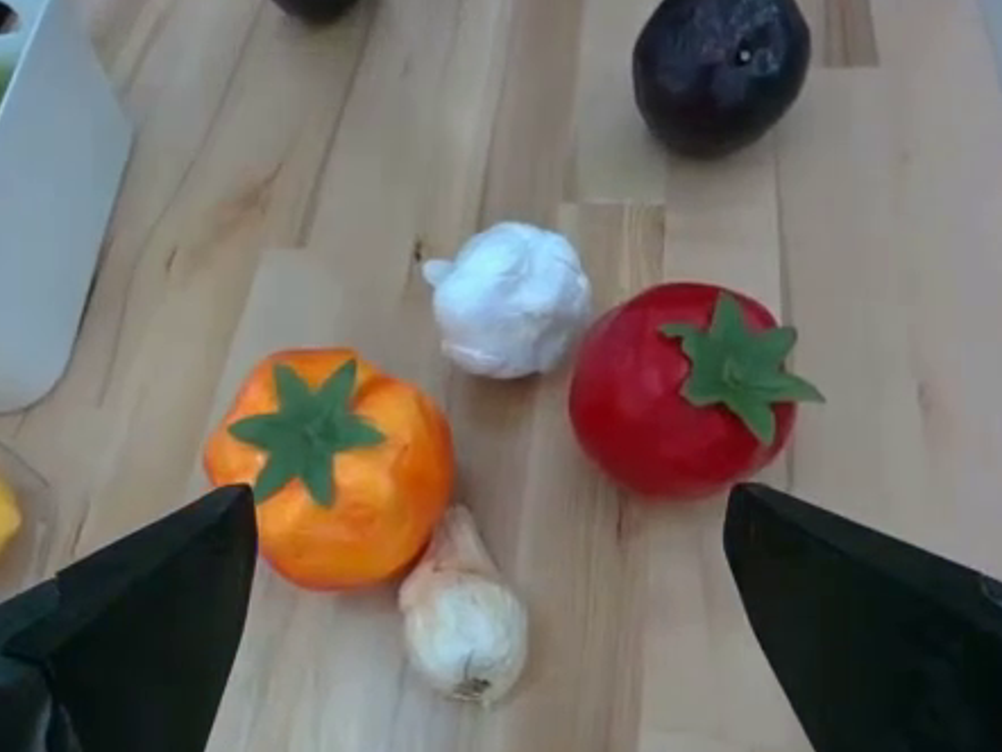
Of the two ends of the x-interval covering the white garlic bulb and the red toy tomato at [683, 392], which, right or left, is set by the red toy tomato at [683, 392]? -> right
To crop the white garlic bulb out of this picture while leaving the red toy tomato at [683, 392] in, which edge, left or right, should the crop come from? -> left
